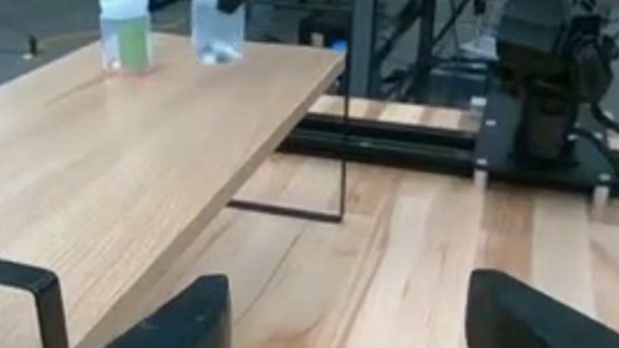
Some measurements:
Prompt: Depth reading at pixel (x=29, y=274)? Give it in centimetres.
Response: Looks like 22.2 centimetres.

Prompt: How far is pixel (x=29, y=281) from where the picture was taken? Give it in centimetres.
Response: It's roughly 22.0 centimetres from the lens.

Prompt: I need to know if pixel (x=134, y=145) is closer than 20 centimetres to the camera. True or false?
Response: False.

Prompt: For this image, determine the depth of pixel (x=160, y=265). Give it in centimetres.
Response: The camera is 30.1 centimetres from pixel (x=160, y=265).

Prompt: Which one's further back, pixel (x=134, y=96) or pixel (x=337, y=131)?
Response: Pixel (x=337, y=131) is the more distant one.

